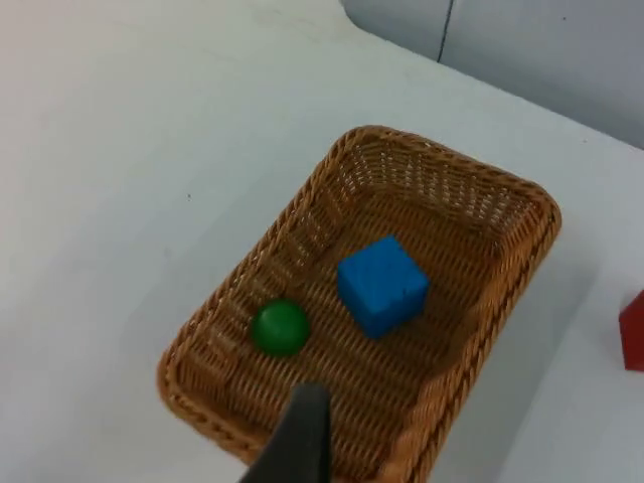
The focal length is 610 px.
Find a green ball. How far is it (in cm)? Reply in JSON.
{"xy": [279, 328], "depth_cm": 45.2}
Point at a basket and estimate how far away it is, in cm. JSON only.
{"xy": [454, 166], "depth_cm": 50.9}
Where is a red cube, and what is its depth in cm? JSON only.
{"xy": [634, 330], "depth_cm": 47.4}
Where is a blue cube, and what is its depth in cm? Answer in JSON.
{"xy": [381, 285], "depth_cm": 44.5}
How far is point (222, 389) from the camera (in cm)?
46.1
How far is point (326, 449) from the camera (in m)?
0.086
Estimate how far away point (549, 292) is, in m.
0.517
